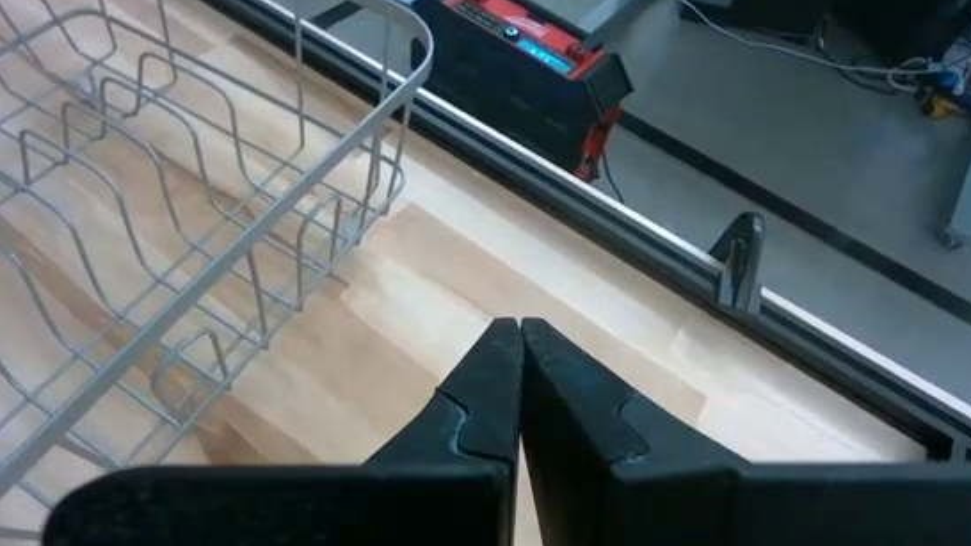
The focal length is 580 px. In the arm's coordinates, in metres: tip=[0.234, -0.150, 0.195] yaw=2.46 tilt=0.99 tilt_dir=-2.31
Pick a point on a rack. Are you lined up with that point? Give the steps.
Rack: pixel (148, 196)
Going straight down, the gripper lands at: (466, 535)
Gap right in the picture ~ -0.213 m
Gap up in the picture ~ 0.198 m
Picture right, in the arm's axes = (cos(yaw), sin(yaw)) = (cos(2.46), sin(2.46)) = (-0.777, 0.630)
Picture up, in the arm's axes = (-sin(yaw), cos(yaw)) = (-0.630, -0.777)
Move = gap right * picture right + gap up * picture up = -0.213 * (-0.777, 0.630) + 0.198 * (-0.630, -0.777) = (0.041, -0.288) m
Goal = tip + move = (0.234, -0.150) + (0.041, -0.288) = (0.275, -0.438) m
Distance to move = sqrt(0.041**2 + (-0.288)**2) = 0.291 m
Lined up (within 0.02 m)? 0.291 >= 0.02, so no
